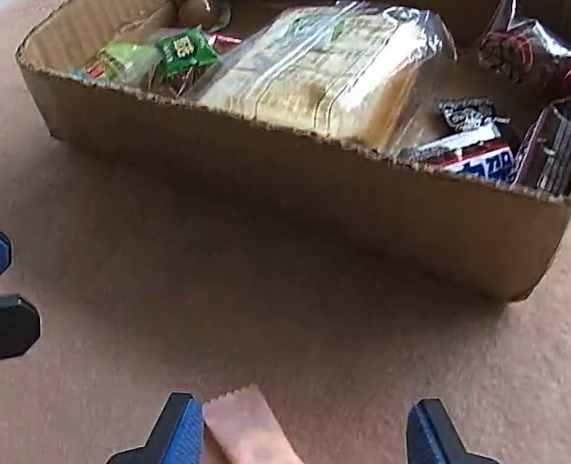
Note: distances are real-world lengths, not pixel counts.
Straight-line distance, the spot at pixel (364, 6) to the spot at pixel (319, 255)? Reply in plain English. My estimate is 13.4cm.
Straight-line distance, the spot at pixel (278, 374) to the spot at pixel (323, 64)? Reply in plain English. My estimate is 12.5cm.
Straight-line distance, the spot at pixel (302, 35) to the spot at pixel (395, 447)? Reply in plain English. My estimate is 18.4cm.
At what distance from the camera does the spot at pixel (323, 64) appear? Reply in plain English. It's 21.1cm away.
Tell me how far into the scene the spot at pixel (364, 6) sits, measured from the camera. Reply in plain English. The spot at pixel (364, 6) sits about 25.0cm away.
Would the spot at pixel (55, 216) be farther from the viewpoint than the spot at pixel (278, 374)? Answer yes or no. Yes
